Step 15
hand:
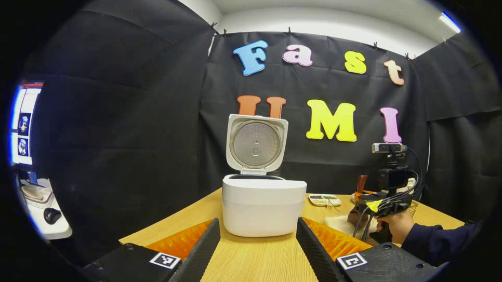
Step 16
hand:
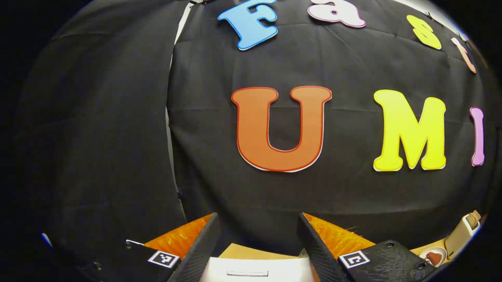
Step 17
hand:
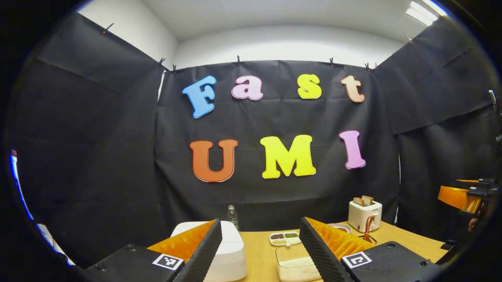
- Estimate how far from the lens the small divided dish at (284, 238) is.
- 64.5 centimeters.
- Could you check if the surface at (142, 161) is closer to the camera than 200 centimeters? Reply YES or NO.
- YES.
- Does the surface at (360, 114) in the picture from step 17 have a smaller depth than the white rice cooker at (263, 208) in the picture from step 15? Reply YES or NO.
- NO.
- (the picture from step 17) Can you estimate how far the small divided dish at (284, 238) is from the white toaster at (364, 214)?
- 39.5 centimeters.
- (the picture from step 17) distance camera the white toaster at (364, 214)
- 53.7 centimeters.
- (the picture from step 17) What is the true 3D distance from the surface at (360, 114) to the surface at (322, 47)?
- 86.6 centimeters.
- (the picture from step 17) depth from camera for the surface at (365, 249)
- 6.5 centimeters.
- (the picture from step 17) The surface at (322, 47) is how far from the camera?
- 124.2 centimeters.
